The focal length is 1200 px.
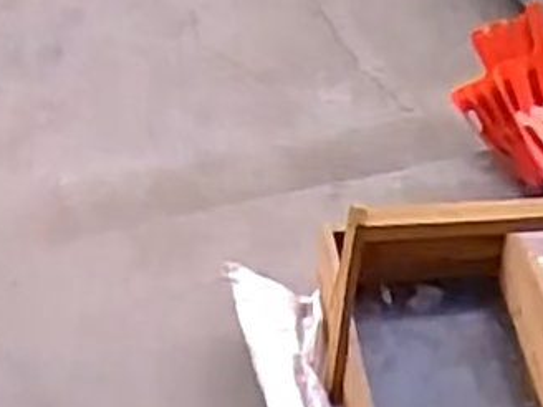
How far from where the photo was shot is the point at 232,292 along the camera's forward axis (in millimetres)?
1798

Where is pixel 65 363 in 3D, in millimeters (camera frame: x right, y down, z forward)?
(-317, 247, 1847)

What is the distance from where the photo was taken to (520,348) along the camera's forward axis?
1.764 meters

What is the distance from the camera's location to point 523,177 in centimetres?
236.4

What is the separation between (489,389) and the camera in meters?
1.725

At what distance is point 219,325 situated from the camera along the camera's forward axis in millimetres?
1772

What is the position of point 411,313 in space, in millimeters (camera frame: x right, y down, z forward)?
(220, 173, 1865)

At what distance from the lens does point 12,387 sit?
1.850m

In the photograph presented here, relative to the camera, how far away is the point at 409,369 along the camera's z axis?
69.97 inches

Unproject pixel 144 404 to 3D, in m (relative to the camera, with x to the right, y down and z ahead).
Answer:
(-0.182, 0.290, 1.719)

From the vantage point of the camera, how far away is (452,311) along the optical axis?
1859 millimetres

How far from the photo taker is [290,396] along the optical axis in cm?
165.8

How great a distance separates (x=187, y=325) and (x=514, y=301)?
491 mm

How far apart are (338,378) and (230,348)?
166mm
